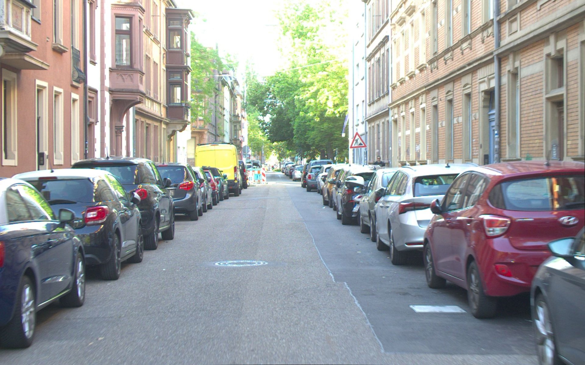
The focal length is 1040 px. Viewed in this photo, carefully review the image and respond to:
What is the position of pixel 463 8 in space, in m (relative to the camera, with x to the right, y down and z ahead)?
(5.42, -5.32, 32.66)

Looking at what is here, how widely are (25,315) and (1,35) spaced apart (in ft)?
43.5

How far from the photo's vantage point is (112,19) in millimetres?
38599

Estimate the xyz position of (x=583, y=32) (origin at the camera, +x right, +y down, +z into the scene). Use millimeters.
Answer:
(5520, -2747, 19639)

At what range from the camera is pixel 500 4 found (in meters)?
27.9

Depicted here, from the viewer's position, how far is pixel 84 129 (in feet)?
112

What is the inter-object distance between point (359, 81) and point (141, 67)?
129ft

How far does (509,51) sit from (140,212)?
13.1 m

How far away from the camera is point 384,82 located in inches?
2297

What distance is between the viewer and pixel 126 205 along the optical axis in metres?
14.1

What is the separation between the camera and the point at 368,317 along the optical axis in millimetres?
10252

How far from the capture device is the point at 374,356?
8.18m

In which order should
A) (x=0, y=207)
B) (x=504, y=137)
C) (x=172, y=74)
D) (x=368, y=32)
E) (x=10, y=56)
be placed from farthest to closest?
(x=368, y=32)
(x=172, y=74)
(x=504, y=137)
(x=10, y=56)
(x=0, y=207)

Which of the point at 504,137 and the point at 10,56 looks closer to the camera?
the point at 10,56

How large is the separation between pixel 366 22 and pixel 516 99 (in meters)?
46.9

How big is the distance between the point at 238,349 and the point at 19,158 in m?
18.1

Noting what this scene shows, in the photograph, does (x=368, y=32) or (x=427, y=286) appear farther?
(x=368, y=32)

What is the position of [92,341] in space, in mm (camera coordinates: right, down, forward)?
(-1684, 1376, 8854)

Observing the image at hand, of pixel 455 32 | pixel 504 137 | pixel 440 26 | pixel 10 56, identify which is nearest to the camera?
pixel 10 56

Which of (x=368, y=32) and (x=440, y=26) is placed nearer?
(x=440, y=26)

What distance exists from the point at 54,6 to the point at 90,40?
8625 millimetres

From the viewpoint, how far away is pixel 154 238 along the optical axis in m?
18.3

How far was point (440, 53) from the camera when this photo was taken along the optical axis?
37311mm
